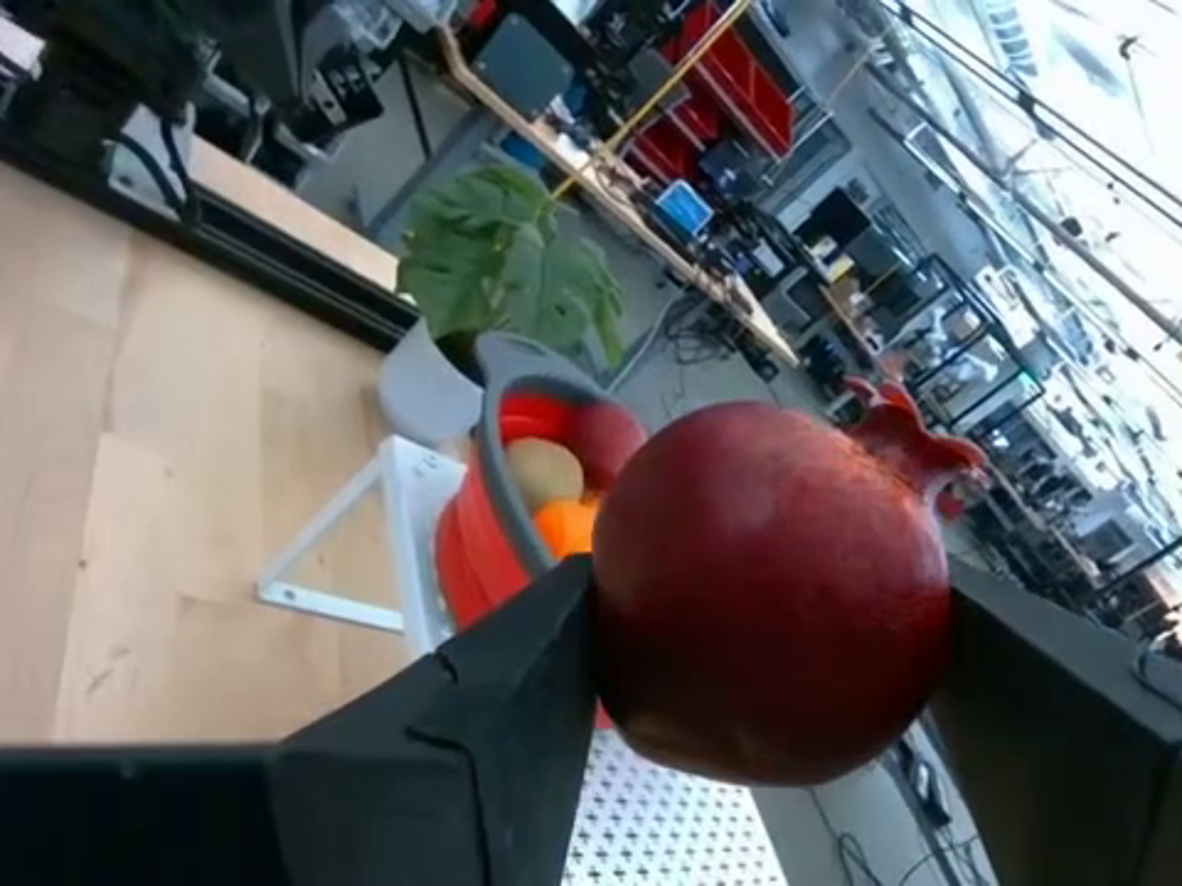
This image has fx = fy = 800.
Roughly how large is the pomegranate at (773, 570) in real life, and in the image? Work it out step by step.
Actual size ≈ 4.4 cm
Edges: (734, 781), (804, 413)
Apparent size = √((804 - 734)² + (781 - 413)²) = 375 px
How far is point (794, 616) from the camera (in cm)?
8.5
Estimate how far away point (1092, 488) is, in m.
5.387
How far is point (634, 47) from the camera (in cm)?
479.2
